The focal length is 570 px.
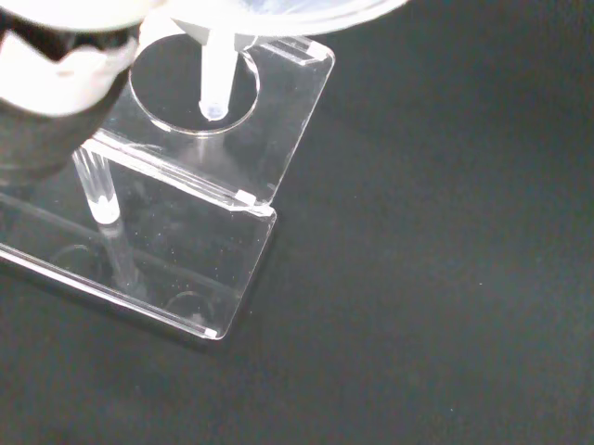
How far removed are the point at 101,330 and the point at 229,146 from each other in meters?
0.19

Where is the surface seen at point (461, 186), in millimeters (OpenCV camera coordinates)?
(120, -27, 420)

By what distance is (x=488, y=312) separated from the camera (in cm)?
38.6

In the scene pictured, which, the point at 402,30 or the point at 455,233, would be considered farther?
the point at 402,30

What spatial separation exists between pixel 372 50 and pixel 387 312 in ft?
0.70

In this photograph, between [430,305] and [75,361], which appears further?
[430,305]

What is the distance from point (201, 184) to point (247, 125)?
2.7 centimetres

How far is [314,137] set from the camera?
0.41 m

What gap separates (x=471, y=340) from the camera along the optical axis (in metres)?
0.38

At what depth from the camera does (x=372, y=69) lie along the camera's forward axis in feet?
1.47

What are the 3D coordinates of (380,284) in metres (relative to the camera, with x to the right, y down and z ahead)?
(0.054, 0.041, 0.379)

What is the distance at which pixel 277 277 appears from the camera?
1.207ft

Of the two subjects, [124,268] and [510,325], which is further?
[510,325]

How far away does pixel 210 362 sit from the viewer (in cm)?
34.0

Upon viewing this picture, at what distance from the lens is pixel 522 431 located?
1.177ft

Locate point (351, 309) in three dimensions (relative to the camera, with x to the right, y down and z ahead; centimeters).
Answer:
(3.4, 5.6, 36.9)

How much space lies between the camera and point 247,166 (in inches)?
7.67

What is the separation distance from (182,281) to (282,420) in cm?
10.4

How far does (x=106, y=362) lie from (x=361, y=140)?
23.1 centimetres

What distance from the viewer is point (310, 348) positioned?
1.162 feet

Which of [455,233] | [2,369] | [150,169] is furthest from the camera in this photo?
[455,233]

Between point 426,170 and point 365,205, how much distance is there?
0.191ft

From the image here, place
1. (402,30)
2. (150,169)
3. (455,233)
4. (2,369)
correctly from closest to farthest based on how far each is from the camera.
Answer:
1. (150,169)
2. (2,369)
3. (455,233)
4. (402,30)
